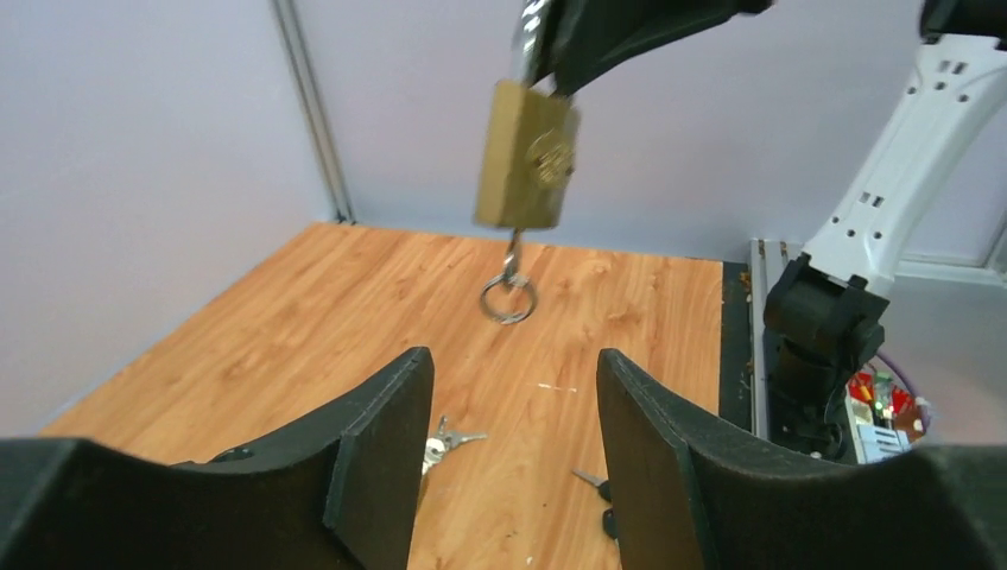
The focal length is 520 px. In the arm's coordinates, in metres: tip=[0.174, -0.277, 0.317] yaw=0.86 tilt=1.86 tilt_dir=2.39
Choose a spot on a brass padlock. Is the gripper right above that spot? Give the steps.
Brass padlock: at (526, 175)
Where the gripper would land: below the image
Offset right in the image ~ 0.010 m
Offset up in the image ~ -0.006 m (measured parallel to the ground, though from here the point appears above the landing spot)
Image right, in the arm's axes = (cos(yaw), sin(yaw)) = (cos(0.86), sin(0.86)) = (0.652, 0.758)
Image up, in the arm's axes = (-sin(yaw), cos(yaw)) = (-0.758, 0.652)
Move = offset right * image right + offset up * image up = 0.010 * (0.652, 0.758) + (-0.006) * (-0.758, 0.652) = (0.011, 0.004) m
Target = tip + move = (0.174, -0.277) + (0.011, 0.004) = (0.185, -0.273) m
Length of the move = sqrt(0.011**2 + 0.004**2) = 0.012 m
Lined up (within 0.02 m)? 0.012 < 0.02, so yes
